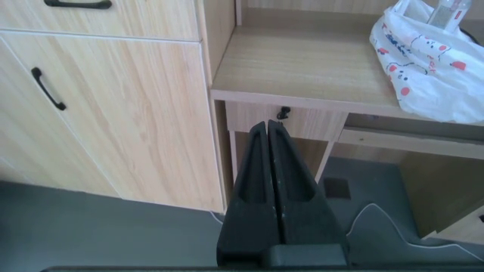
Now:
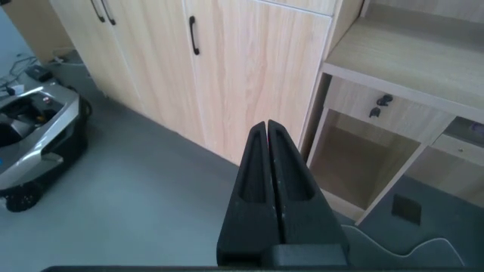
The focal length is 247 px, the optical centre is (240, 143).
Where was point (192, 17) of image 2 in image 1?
[35, 69]
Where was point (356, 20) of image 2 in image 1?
[234, 29]
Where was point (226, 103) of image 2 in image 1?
[124, 151]
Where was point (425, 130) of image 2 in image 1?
[328, 129]
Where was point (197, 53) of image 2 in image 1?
[63, 107]
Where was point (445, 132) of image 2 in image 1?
[344, 127]
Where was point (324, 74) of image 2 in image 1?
[215, 101]
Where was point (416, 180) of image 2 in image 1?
[336, 157]
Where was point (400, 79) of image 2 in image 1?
[290, 89]
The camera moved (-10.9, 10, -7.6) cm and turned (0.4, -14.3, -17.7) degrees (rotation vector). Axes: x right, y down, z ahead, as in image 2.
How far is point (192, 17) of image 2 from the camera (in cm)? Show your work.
In image 1: (35, 69)
Lens distortion: small
Corrected for the turn = (35, 69) rotated by (-0.4, 14.3, 17.7) degrees = (148, 39)
Shift in x = 148 - 192 = -44 px
Pixels from centre = 148 - 240 = -92 px
Depth = (focal length * move right - pixels from centre * move ahead) / shift = (247 * (-10.9) - (-92) * (-7.6)) / (-44) = (-2692.3 - 699.2) / (-44) = -3391.5 / (-44) = 77.1 cm
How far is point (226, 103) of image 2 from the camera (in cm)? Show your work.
In image 1: (124, 151)
Lens distortion: small
Corrected for the turn = (124, 151) rotated by (-0.4, 14.3, 17.7) degrees = (194, 128)
Shift in x = 194 - 226 = -32 px
Pixels from centre = 194 - 240 = -46 px
Depth = (focal length * move right - pixels from centre * move ahead) / shift = (247 * (-10.9) - (-46) * (-7.6)) / (-32) = (-2692.3 - 349.6) / (-32) = -3041.9 / (-32) = 95.1 cm
